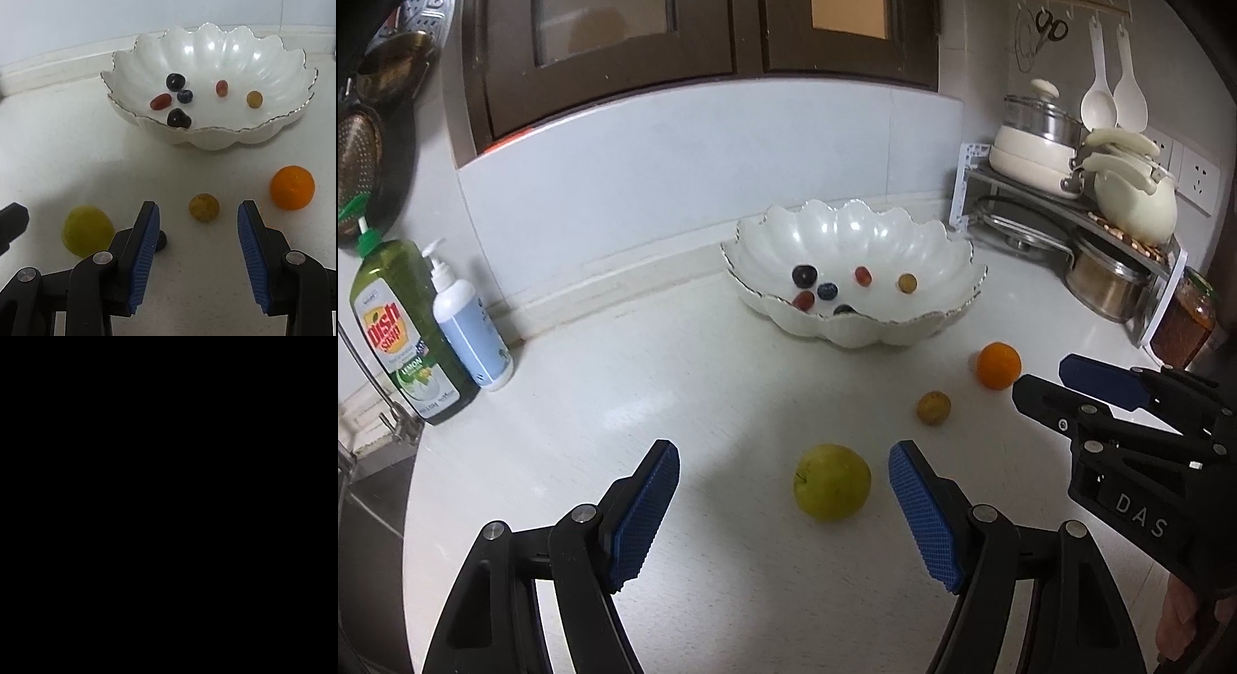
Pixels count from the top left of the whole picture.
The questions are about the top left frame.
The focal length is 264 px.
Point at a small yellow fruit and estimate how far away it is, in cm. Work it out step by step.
Pixel: (203, 207)
Edge pixels: (188, 208), (219, 208)
Size in the image = 219 − 188 = 31 px
Actual size ≈ 2.9 cm
Distance = focal length × actual size ÷ size in the image = 264 × 2.9 ÷ 31 = 24.7 cm
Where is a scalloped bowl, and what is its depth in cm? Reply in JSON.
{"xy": [209, 82], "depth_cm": 41.3}
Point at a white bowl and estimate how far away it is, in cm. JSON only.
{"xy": [285, 65], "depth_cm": 37.1}
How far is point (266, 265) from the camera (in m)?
0.074
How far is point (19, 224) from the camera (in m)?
0.113
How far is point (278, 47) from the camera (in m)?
0.390
